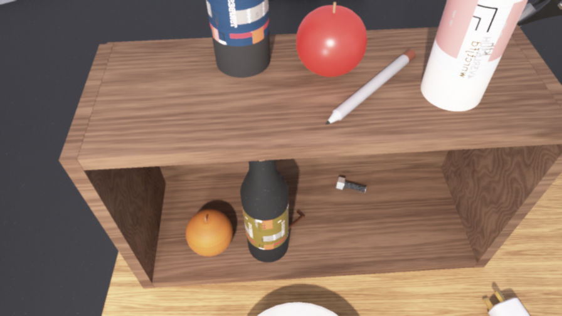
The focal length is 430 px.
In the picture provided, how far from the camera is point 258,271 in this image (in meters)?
0.604

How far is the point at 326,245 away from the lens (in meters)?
0.629

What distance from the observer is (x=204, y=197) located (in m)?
0.686

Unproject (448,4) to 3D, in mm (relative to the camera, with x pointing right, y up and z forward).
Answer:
(142, 130, 361)

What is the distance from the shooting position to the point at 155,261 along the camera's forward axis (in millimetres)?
616

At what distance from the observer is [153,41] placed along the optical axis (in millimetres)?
496

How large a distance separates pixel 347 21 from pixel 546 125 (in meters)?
0.213

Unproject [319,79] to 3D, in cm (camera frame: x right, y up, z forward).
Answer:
(4.1, 8.2, 44.9)

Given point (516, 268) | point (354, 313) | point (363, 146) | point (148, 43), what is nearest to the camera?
point (363, 146)

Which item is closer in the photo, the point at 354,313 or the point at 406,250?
the point at 354,313

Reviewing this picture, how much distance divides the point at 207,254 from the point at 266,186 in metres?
0.168

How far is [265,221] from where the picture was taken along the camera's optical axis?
1.718 feet

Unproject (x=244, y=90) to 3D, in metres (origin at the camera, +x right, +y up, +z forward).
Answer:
(-0.037, 0.070, 0.439)

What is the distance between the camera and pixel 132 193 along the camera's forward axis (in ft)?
1.748

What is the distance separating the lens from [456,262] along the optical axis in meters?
0.609

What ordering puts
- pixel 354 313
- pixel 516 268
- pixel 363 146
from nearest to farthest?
pixel 363 146 < pixel 354 313 < pixel 516 268

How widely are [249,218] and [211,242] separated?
0.083 meters

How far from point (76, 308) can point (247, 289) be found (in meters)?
0.908

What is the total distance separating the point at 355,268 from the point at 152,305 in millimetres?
289

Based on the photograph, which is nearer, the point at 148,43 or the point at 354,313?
the point at 148,43

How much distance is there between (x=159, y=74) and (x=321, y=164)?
12.66 inches

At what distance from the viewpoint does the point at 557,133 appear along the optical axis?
1.302 ft

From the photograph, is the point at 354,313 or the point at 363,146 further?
the point at 354,313
